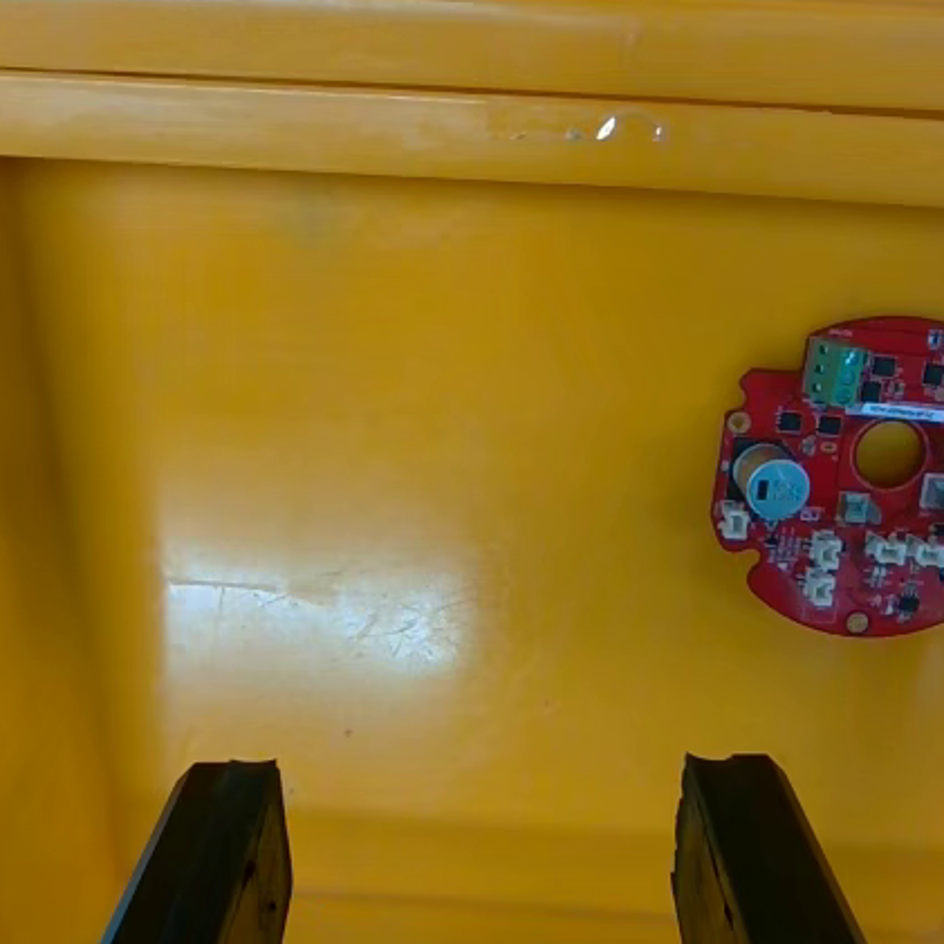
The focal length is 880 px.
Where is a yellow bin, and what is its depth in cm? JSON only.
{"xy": [375, 216], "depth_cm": 22.9}
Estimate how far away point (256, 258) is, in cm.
23.5
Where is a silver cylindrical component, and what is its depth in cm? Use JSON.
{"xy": [772, 485], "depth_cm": 22.7}
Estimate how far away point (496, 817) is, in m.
0.304
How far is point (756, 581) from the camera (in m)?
0.248
